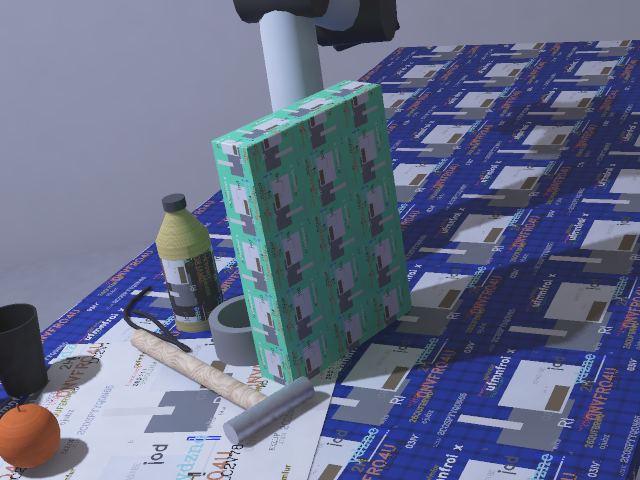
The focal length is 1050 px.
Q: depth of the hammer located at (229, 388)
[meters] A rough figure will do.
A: 1.2 m
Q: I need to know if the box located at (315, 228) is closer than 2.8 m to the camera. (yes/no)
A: yes
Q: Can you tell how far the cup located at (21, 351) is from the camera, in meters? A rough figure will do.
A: 1.3 m
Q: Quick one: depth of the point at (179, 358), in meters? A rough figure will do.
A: 1.3 m
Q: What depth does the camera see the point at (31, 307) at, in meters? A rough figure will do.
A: 1.3 m
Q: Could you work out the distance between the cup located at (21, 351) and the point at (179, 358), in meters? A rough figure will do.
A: 0.2 m
